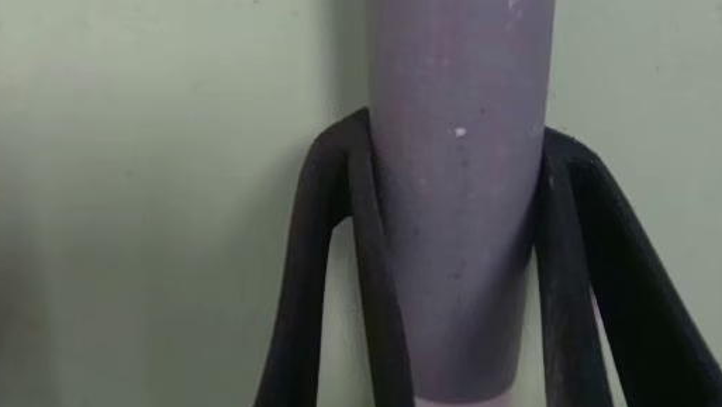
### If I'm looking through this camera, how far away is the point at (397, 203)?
Its depth is about 0.134 meters.

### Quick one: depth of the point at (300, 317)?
Roughly 0.112 meters from the viewpoint.

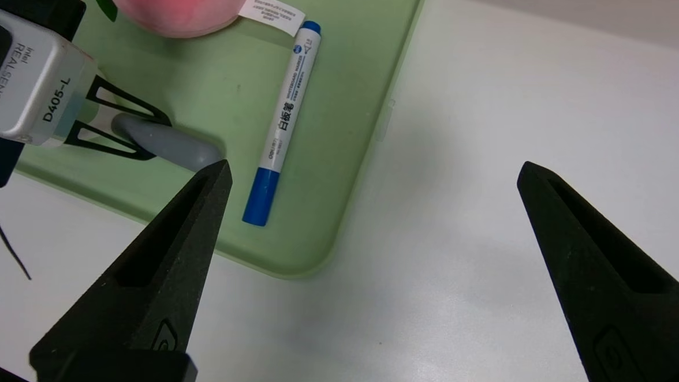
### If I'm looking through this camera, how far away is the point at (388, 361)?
Its depth is about 0.244 meters.

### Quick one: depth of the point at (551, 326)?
Roughly 0.234 meters from the viewpoint.

